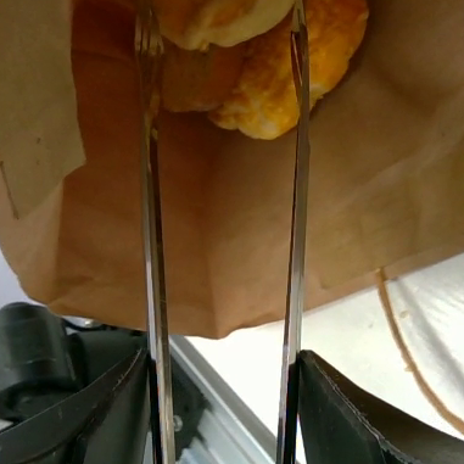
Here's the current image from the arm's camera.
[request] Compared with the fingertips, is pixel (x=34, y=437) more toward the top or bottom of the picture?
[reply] bottom
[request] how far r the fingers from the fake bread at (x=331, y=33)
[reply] 20.9 centimetres
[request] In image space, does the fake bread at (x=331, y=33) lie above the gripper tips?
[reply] yes
